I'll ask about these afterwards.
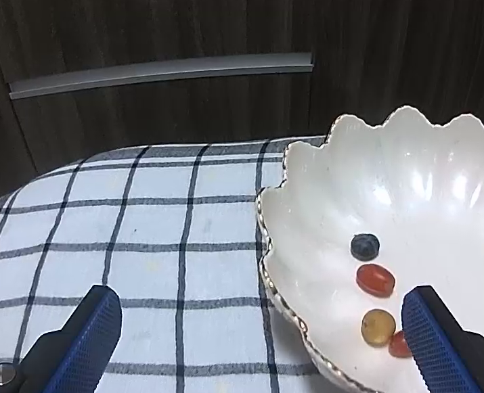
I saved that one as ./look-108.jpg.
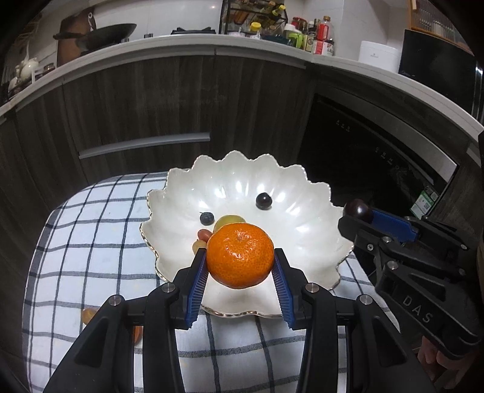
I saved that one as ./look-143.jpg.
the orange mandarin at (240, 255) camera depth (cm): 9.9
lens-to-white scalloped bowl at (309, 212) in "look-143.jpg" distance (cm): 29.6
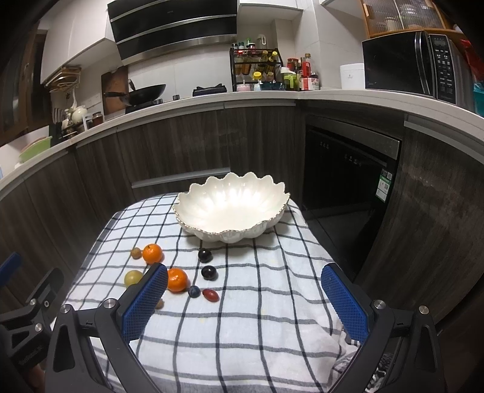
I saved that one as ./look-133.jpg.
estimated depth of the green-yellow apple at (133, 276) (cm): 27.9
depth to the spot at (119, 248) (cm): 40.0
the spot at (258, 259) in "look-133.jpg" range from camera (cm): 35.7
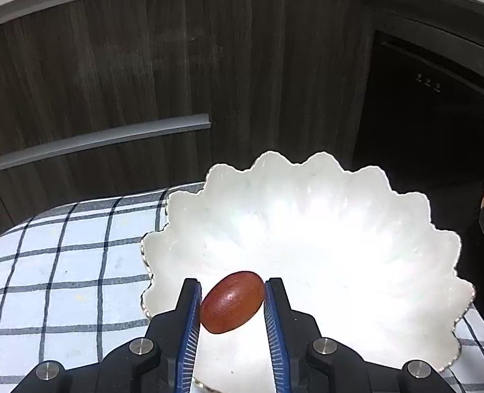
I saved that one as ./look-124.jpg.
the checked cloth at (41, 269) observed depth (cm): 29.5
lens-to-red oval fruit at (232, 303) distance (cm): 11.0
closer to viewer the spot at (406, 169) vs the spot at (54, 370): spot at (54, 370)
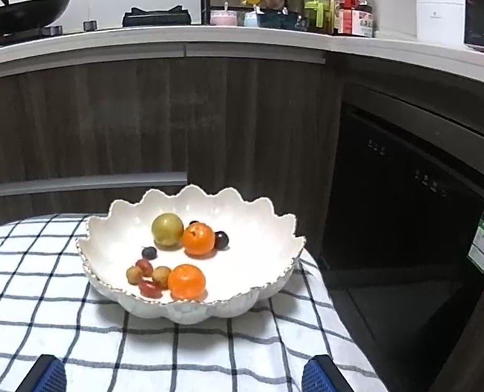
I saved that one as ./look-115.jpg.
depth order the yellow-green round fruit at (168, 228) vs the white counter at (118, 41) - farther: white counter
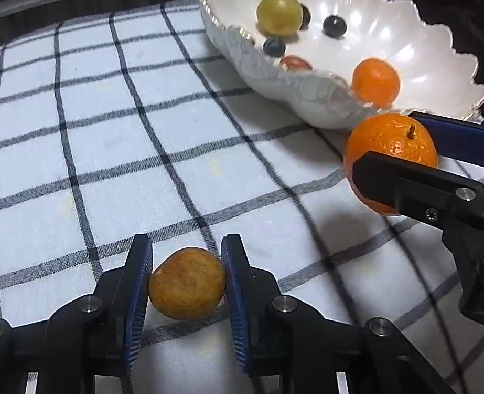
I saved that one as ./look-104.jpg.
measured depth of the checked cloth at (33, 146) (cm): 18.8
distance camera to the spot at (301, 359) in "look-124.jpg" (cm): 7.1
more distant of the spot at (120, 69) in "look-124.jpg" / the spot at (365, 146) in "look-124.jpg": spot at (365, 146) in "look-124.jpg"
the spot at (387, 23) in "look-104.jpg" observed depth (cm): 32.4
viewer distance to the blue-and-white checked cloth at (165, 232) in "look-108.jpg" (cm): 34.4
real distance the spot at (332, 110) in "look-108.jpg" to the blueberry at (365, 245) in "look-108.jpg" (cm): 54.8
